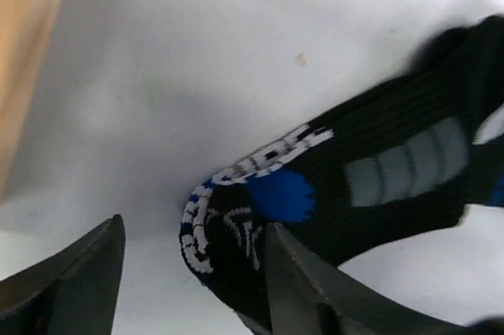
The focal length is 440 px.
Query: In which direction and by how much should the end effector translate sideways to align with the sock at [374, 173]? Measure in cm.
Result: 7.9 centimetres right.
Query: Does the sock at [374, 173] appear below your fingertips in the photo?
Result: No.
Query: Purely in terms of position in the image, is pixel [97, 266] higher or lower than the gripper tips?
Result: Lower.
